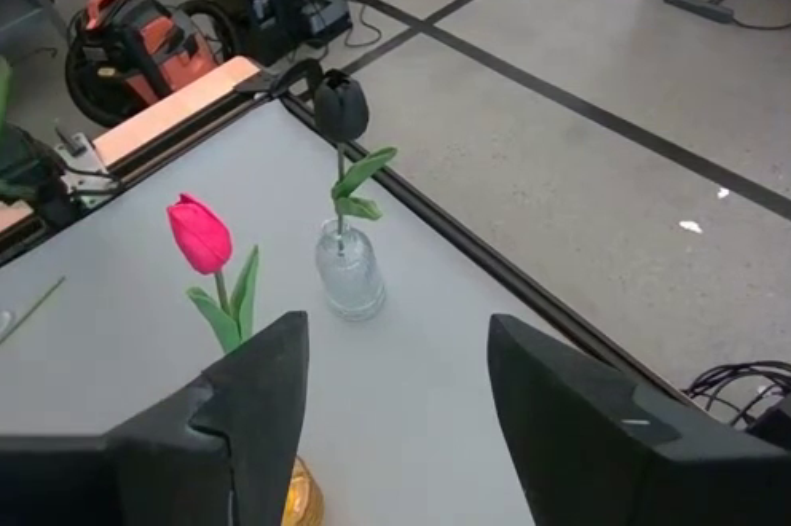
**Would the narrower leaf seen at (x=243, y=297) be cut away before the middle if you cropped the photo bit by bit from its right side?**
no

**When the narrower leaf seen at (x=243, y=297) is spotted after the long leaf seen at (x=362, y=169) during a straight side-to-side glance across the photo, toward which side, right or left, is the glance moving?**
left

